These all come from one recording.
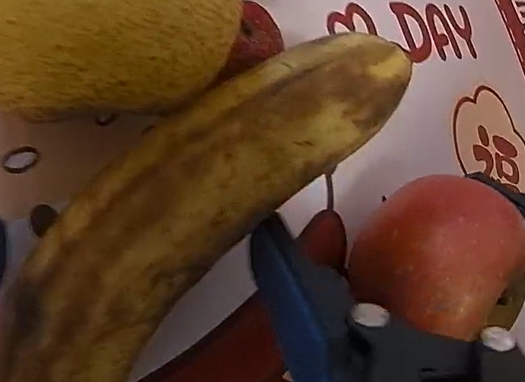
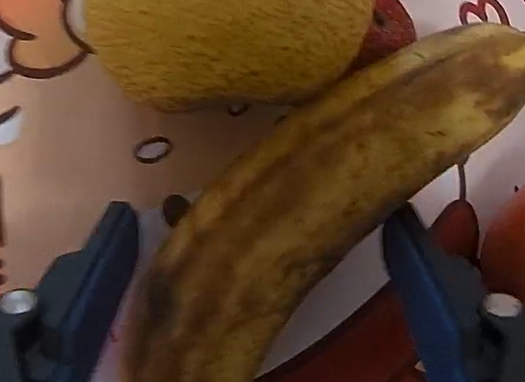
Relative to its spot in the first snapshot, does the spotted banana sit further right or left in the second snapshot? Right
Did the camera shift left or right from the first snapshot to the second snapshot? Left
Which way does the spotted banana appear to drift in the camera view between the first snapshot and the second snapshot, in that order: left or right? Right
